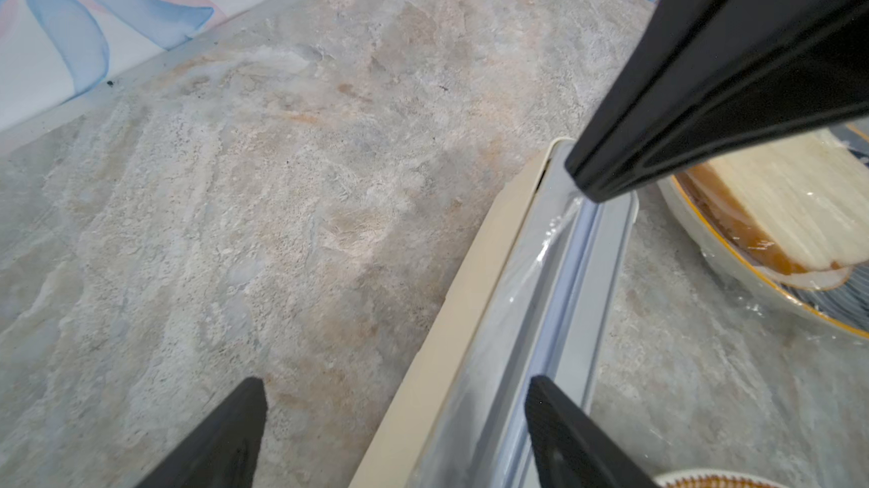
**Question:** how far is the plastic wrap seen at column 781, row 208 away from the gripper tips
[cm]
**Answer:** 26.6

